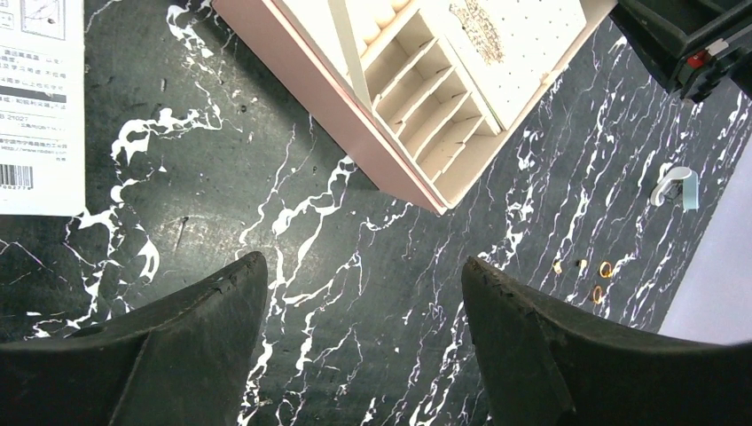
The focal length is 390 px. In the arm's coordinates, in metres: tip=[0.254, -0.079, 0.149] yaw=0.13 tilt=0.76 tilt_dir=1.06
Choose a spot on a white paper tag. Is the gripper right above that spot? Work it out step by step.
White paper tag: at (40, 22)
Where the gripper would land: (265, 191)
Offset right in the image ≈ -0.104 m
Offset up in the image ≈ 0.097 m
Image right, in the arm's axes = (cos(yaw), sin(yaw)) = (cos(0.13), sin(0.13)) = (0.992, 0.130)
Image up, in the arm's axes = (-sin(yaw), cos(yaw)) = (-0.130, 0.992)
Move = offset right × image right + offset up × image up = -0.104 × (0.992, 0.130) + 0.097 × (-0.130, 0.992) = (-0.116, 0.083) m
Target = tip + move = (0.254, -0.079) + (-0.116, 0.083) = (0.138, 0.004) m
Length of the move = √((-0.116)² + 0.083²) = 0.143 m
Lined up (within 0.02 m)? 0.143 ≥ 0.02, so no
